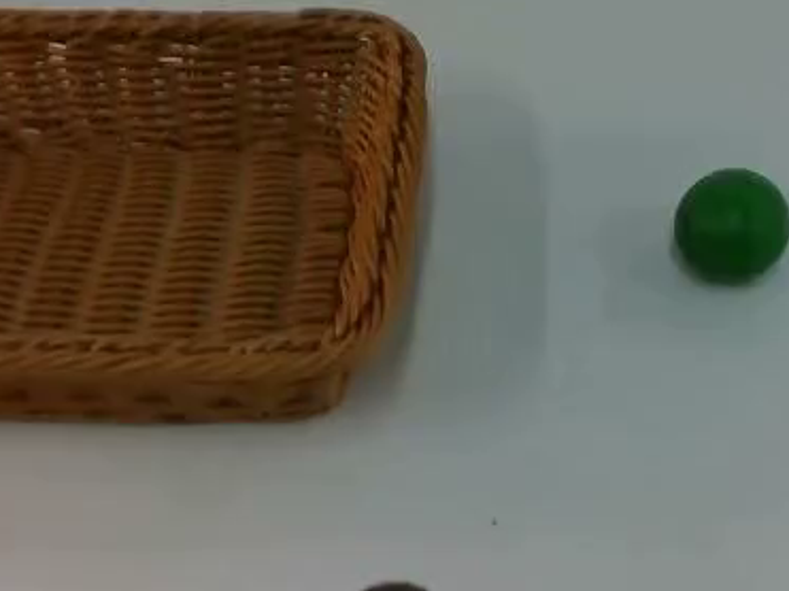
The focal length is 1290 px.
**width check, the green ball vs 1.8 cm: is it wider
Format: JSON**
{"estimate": true}

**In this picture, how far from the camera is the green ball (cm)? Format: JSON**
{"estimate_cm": 47.7}

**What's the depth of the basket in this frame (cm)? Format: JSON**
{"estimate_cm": 52.6}

